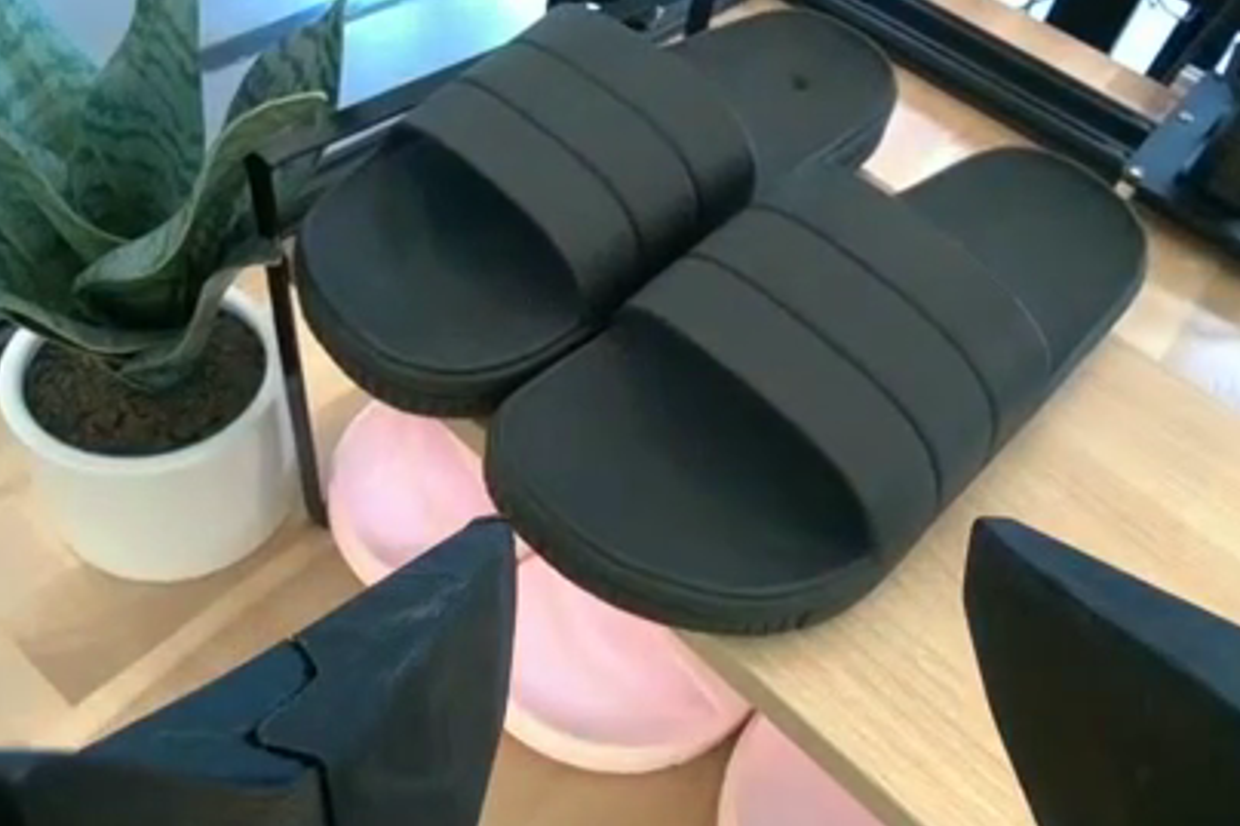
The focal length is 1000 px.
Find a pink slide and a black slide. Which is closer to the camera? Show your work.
Pink slide: at (624, 707), depth ≈ 37.3 cm
Black slide: at (732, 459), depth ≈ 25.1 cm
Compare the depths: 25.1 < 37.3
Answer: black slide
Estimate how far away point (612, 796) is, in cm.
36.3
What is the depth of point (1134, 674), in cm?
7.0
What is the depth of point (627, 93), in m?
0.282
